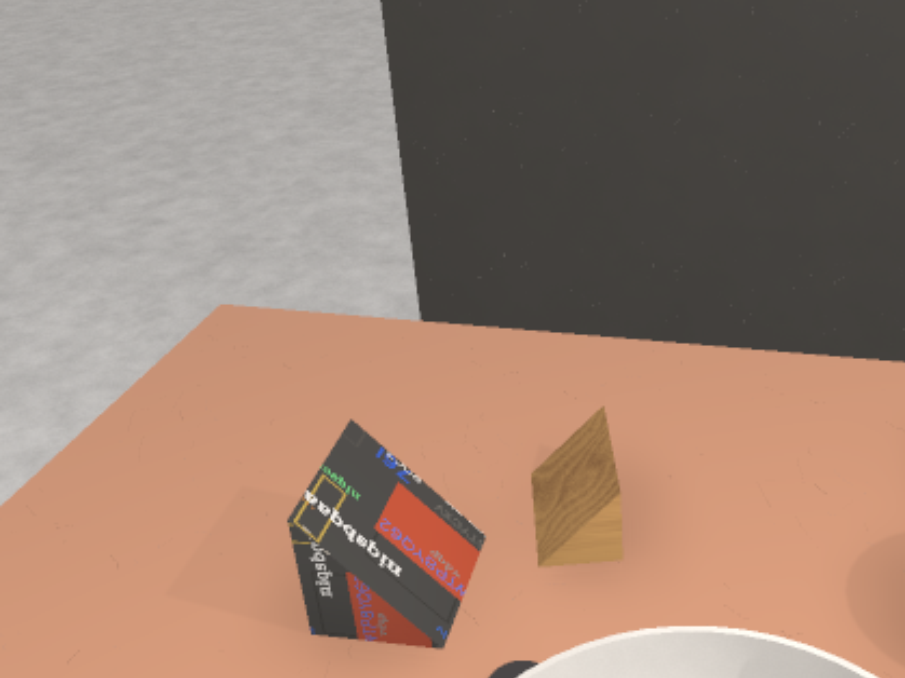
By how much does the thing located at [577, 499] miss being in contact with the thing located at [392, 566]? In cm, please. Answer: approximately 2.2 cm
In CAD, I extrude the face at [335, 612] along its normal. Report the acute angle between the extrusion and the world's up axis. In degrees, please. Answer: approximately 90°
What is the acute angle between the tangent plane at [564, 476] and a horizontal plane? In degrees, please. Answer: approximately 45°
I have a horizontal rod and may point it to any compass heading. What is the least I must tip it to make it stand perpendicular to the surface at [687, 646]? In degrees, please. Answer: approximately 1°
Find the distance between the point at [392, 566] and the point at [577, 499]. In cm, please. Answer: approximately 8.6 cm
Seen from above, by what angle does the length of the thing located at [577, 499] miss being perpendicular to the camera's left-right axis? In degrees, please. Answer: approximately 4°
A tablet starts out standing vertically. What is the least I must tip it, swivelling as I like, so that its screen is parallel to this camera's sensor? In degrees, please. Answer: approximately 29°
